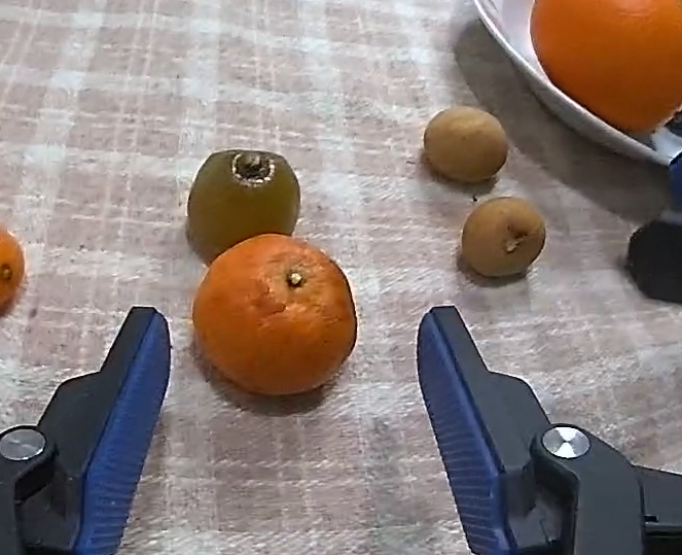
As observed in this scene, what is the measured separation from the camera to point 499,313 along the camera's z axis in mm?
195

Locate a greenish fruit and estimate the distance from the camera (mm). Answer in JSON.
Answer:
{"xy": [244, 200], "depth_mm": 165}

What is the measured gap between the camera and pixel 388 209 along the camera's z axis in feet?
0.689

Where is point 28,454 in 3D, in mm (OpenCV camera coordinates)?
(-42, 26, 77)

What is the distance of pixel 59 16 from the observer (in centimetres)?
22.0

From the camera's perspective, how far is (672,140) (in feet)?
0.911

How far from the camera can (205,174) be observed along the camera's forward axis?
0.168 metres

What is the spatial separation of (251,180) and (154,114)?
64mm

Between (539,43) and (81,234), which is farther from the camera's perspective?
(539,43)

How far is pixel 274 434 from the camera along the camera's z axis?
155 millimetres

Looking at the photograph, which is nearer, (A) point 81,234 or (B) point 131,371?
(B) point 131,371

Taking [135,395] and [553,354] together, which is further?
[553,354]

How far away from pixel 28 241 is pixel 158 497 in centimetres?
8.1

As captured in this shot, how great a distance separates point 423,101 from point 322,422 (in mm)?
144

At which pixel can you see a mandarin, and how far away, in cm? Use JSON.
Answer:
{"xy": [275, 314], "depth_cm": 13.8}

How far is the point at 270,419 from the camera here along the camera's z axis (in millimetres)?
157

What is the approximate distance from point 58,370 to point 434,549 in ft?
0.337

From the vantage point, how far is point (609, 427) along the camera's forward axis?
0.180 metres

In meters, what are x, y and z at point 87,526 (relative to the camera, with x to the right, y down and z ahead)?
(-0.032, 0.034, 0.073)
